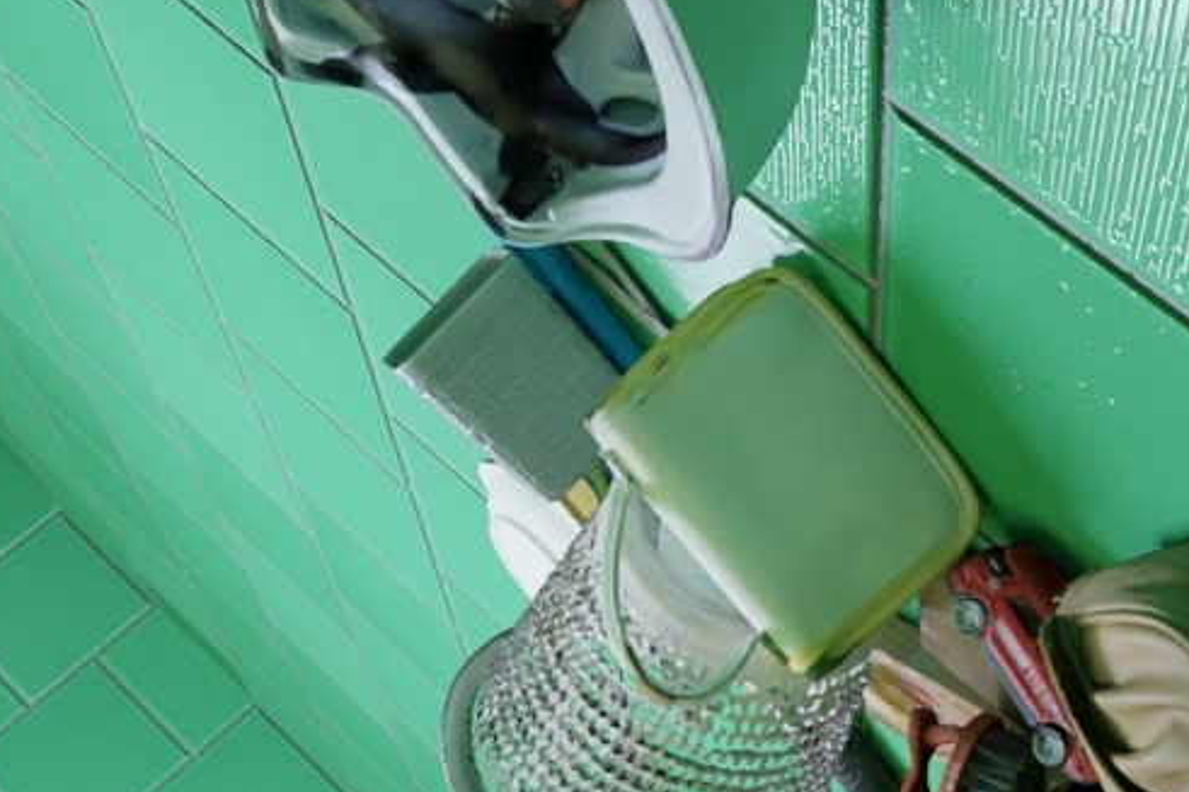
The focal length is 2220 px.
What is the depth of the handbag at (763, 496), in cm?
101.4
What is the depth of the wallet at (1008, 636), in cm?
108.0
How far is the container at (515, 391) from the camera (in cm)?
121.6
